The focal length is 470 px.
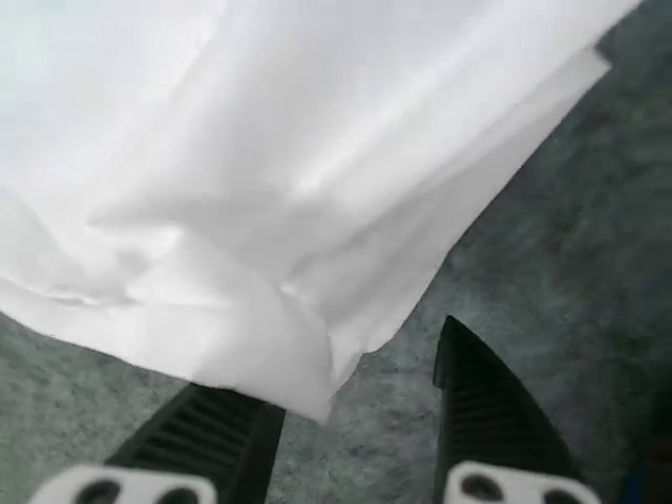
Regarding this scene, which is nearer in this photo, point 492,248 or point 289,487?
point 492,248

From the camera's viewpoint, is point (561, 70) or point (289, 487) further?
point (289, 487)

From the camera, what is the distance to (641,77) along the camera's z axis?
0.372 ft

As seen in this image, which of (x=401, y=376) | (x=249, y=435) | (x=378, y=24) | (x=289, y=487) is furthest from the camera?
(x=289, y=487)

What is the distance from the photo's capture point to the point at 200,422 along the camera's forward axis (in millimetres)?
89

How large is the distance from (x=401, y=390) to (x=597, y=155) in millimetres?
94

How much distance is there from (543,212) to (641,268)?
35mm

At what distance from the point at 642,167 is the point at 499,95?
0.144 ft

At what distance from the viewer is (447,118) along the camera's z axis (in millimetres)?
116

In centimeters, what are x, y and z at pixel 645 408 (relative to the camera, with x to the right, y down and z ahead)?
(10.2, 5.3, 16.2)

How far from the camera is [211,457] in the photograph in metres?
0.082

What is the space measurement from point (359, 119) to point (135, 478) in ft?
0.284

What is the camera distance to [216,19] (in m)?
0.110

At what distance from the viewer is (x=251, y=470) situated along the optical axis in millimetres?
86

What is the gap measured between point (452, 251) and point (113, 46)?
0.333 ft

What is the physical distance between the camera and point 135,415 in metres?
0.169

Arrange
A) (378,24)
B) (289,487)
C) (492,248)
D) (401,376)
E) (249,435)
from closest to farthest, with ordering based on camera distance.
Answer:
(249,435) → (378,24) → (492,248) → (401,376) → (289,487)

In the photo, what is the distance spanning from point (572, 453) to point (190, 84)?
174 millimetres

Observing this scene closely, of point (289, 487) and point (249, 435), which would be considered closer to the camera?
point (249, 435)

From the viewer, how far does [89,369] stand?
16.0 centimetres

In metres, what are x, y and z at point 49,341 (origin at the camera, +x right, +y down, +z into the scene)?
(-0.097, 0.029, 0.155)

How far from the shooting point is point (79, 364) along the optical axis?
0.523ft

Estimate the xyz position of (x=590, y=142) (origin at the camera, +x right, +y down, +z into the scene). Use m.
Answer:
(0.062, -0.028, 0.121)
